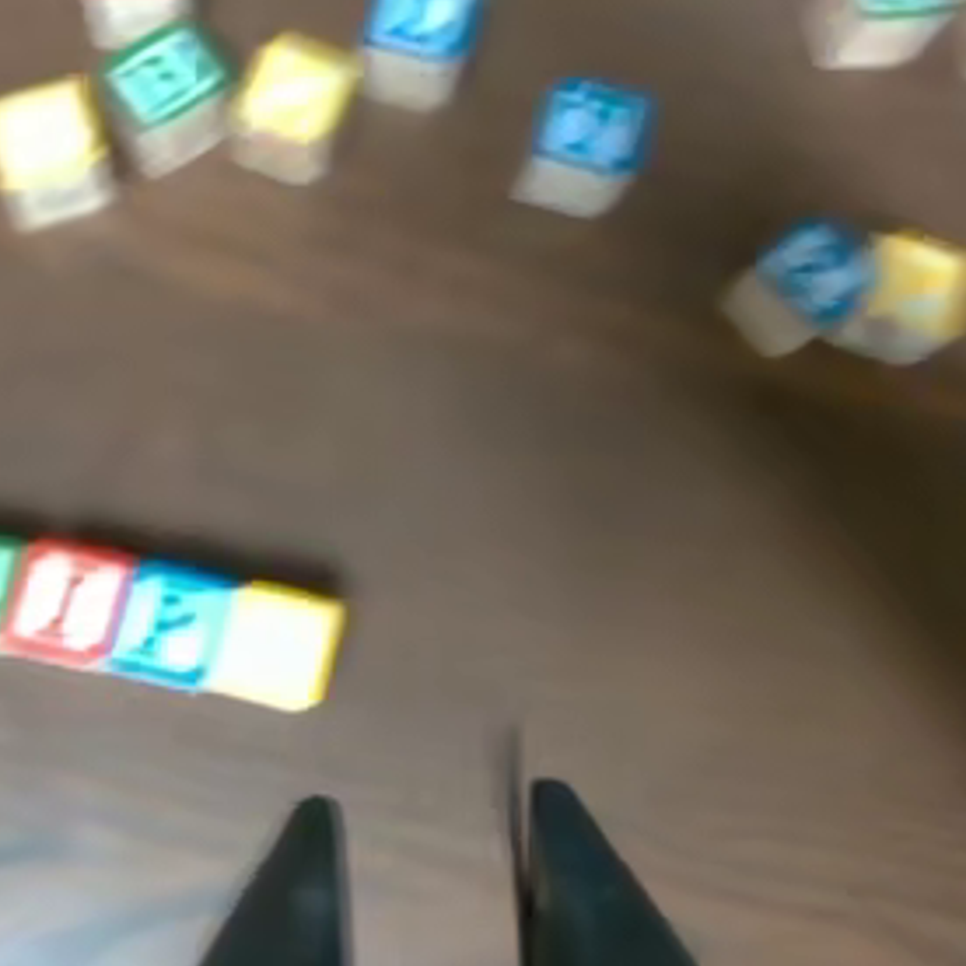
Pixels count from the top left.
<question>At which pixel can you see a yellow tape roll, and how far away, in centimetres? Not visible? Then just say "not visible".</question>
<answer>not visible</answer>
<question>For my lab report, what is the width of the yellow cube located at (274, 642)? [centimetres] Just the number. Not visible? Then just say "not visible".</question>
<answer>3.2</answer>
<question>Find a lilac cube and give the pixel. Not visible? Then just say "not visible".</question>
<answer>not visible</answer>
